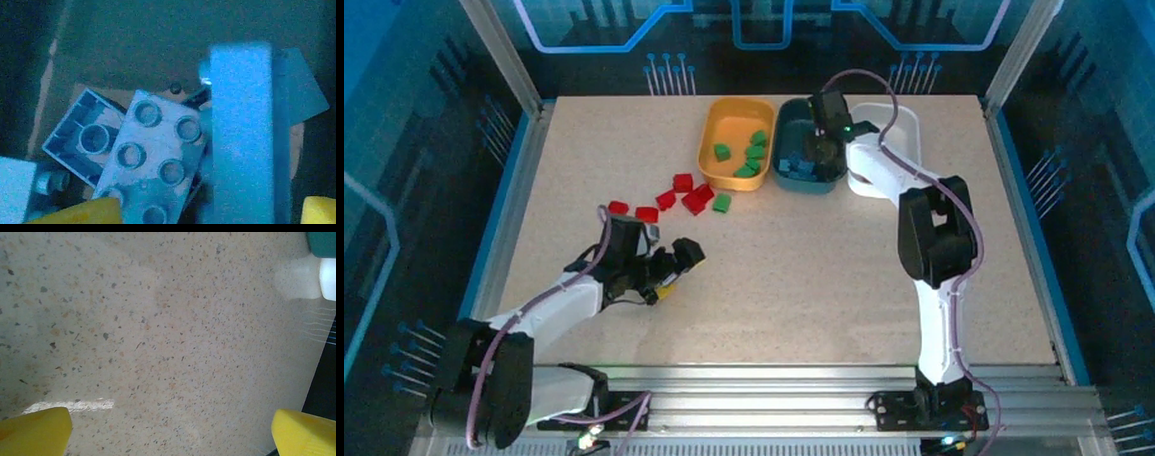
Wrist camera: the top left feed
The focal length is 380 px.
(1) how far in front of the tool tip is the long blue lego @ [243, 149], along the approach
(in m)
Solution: 0.022 m
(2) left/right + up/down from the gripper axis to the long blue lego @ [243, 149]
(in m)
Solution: right 0.010 m, up 0.004 m
